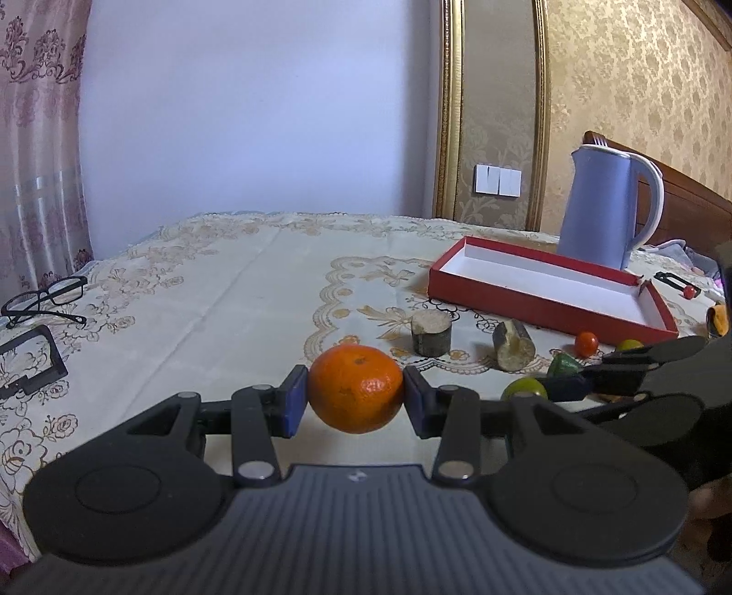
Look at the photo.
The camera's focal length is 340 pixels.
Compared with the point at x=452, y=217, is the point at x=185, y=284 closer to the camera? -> Yes.
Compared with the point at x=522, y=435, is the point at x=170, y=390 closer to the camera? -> No.
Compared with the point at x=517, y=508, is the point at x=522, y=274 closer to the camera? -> No.
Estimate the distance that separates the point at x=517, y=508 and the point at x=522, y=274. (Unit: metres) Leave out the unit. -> 0.478
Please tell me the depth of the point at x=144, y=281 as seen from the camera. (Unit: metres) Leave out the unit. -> 0.409
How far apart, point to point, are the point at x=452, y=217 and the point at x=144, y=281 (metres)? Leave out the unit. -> 0.877
